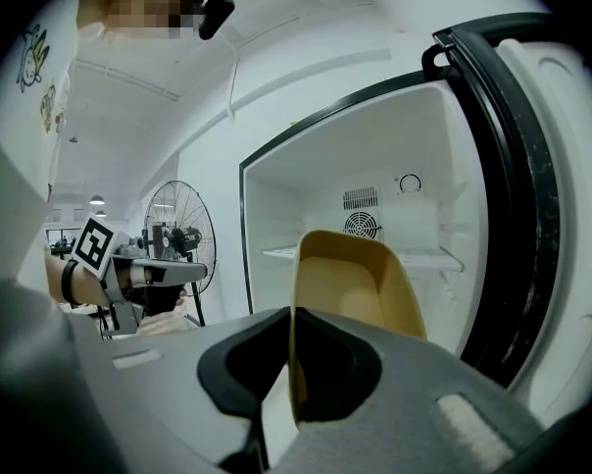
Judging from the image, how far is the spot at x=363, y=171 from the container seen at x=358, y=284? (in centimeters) 28.6
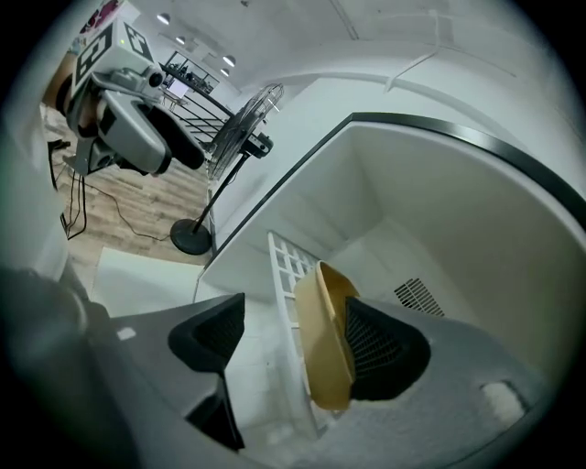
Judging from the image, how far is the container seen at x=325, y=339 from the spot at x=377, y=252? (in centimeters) 20.7
